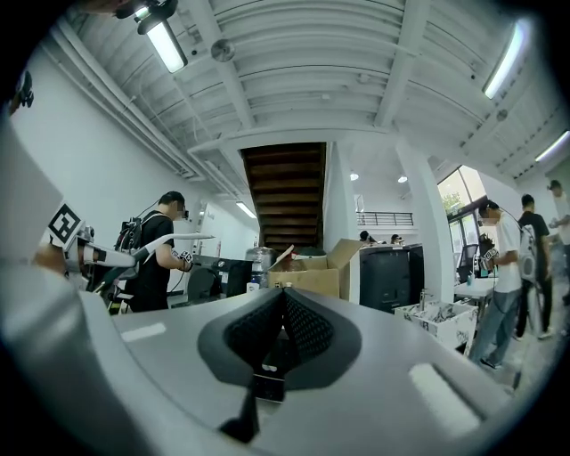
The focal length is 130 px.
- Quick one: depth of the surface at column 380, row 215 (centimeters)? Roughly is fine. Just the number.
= 599
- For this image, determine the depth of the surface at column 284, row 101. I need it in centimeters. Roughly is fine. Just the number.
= 124
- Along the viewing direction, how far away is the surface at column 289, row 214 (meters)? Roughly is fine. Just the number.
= 2.56
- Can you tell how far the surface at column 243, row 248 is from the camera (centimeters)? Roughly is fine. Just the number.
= 442
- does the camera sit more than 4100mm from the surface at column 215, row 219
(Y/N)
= N
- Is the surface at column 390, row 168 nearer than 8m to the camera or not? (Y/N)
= Y
